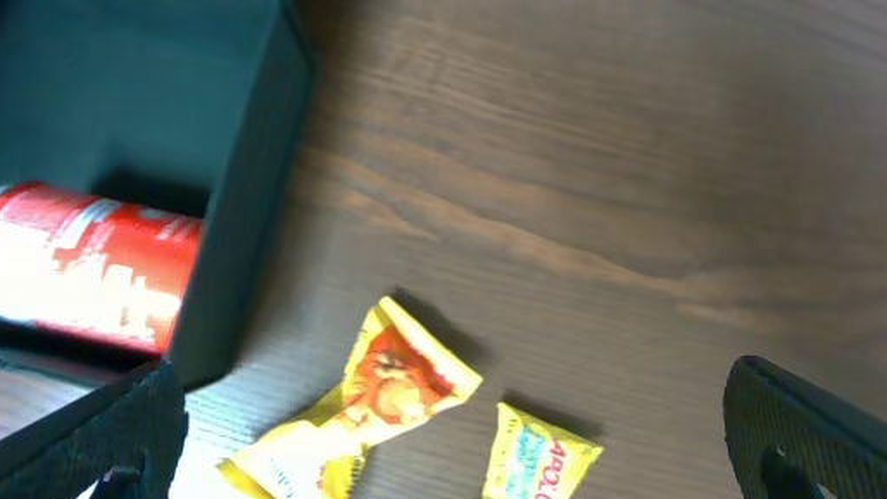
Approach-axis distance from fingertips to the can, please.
12.9 cm
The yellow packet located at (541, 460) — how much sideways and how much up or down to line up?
right 4.6 cm; down 15.8 cm
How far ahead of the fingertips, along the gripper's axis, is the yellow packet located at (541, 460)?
12.2 cm
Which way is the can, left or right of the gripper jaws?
left
